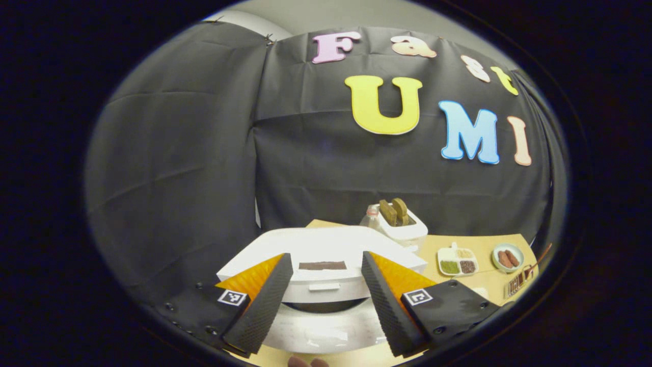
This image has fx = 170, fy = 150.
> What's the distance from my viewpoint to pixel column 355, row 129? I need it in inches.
26.5 in
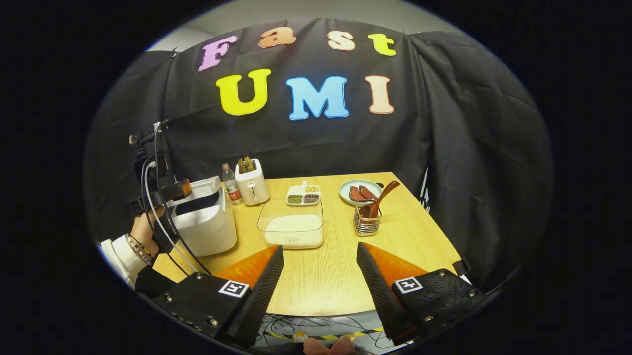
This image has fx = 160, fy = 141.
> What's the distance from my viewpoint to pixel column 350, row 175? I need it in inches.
34.7 in
